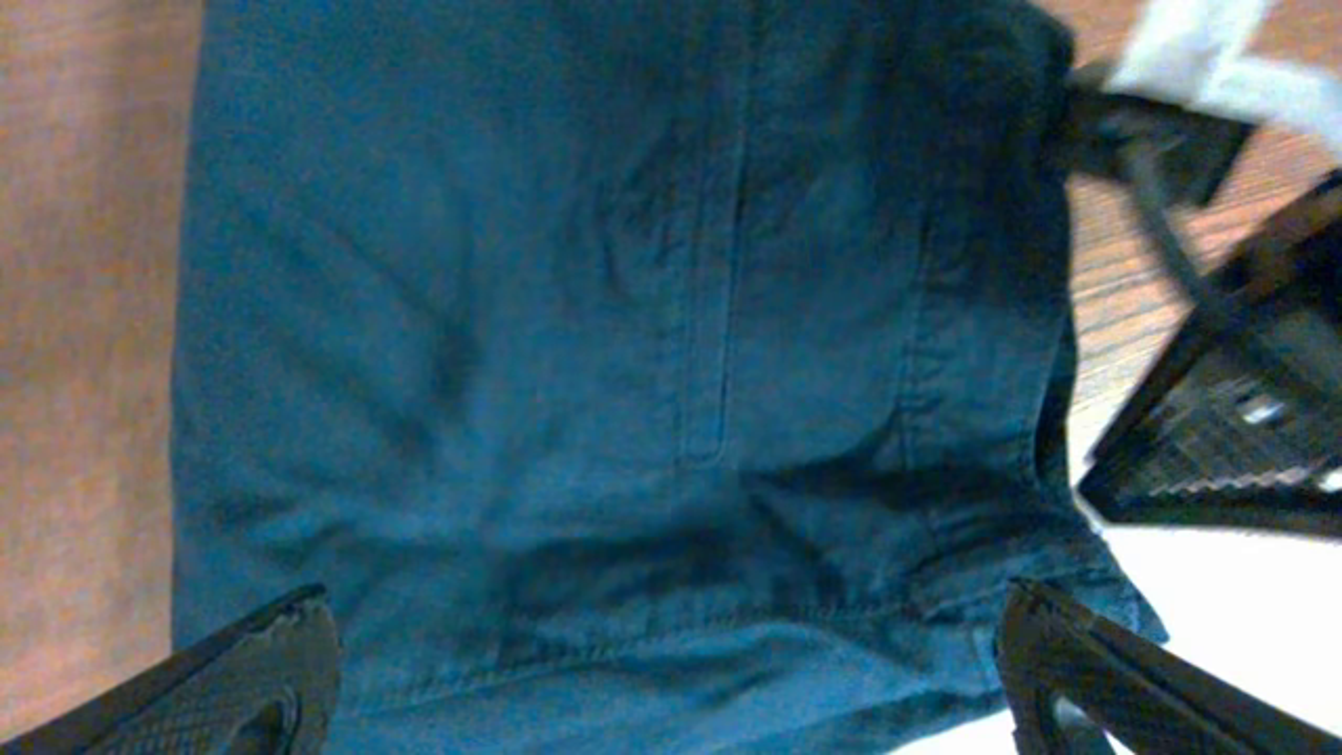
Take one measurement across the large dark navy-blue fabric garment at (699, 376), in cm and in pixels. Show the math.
Physical span ~ 28.1 cm
Edges: (175, 376), (1072, 376)
Span in pixels = 1072 - 175 = 897 px
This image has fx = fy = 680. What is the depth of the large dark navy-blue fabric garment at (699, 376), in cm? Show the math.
Distance = focal length * physical span / span in pixels = 680 * 28.1 / 897 = 21.3 cm
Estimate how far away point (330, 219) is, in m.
0.20
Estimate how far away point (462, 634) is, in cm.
19.1
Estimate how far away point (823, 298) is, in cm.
22.3
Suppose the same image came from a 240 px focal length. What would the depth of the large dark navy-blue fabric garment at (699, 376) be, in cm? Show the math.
Distance = focal length * physical span / span in pixels = 240 * 28.1 / 897 = 7.5 cm
